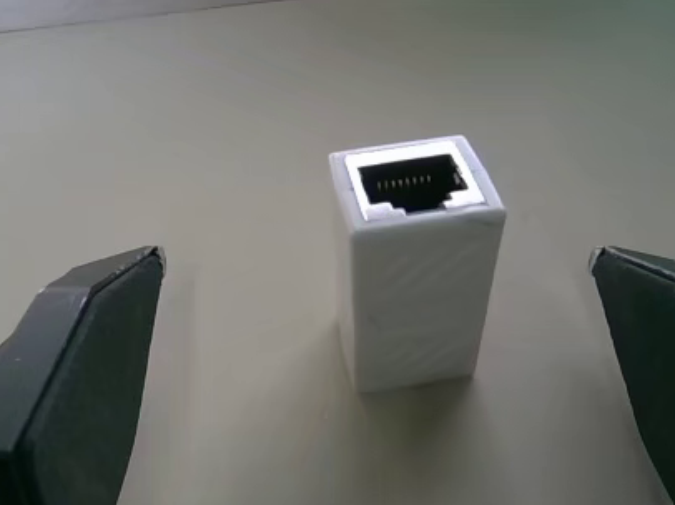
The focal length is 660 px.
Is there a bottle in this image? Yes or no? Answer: No
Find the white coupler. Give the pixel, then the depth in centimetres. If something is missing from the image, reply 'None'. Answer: (414, 258), 9 cm
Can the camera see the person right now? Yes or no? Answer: No
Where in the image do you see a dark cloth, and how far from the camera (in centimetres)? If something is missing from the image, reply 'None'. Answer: None
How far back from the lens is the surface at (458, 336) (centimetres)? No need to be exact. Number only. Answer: 10
